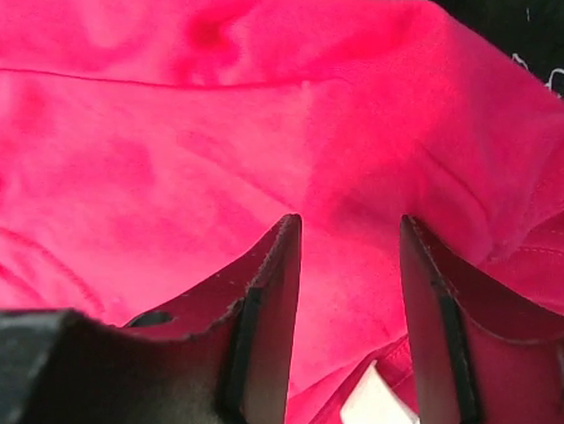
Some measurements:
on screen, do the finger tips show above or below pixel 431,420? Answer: The finger tips appear above pixel 431,420 in the photo.
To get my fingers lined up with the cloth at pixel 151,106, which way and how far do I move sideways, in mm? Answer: 66 mm to the left, more or less.
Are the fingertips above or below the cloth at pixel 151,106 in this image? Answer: The fingertips appear below the cloth at pixel 151,106 in the image.
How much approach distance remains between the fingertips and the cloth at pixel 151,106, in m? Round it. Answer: About 0.04 m.
